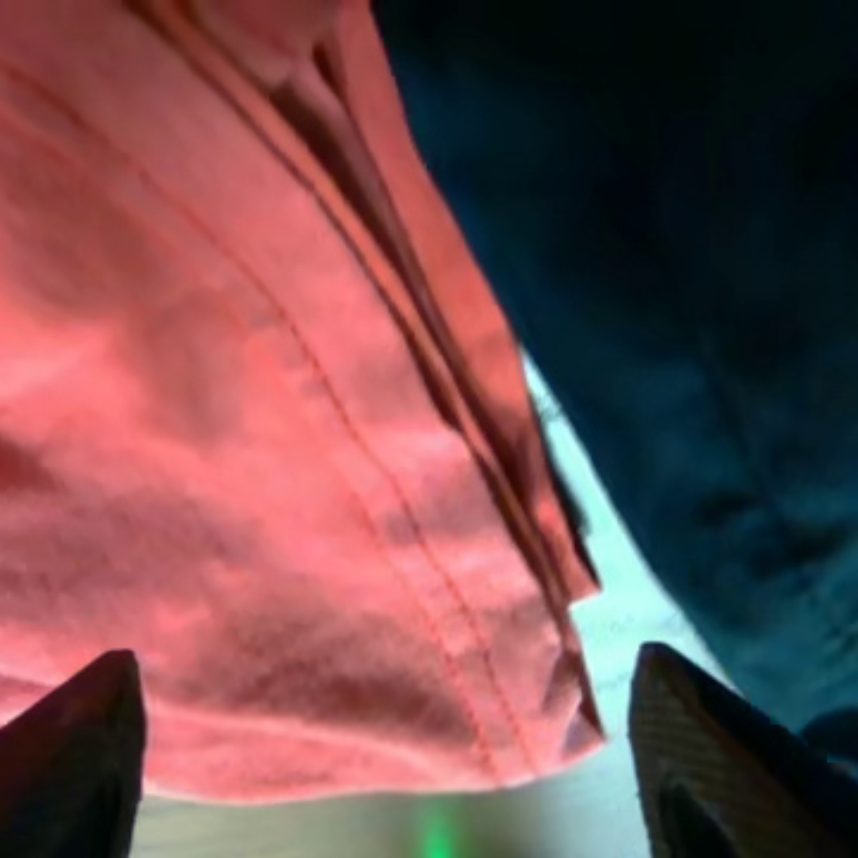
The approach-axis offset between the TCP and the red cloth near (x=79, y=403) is 3 cm.
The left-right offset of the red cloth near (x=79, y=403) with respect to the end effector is 4 cm left.
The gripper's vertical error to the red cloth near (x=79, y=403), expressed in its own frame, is 3 cm up.
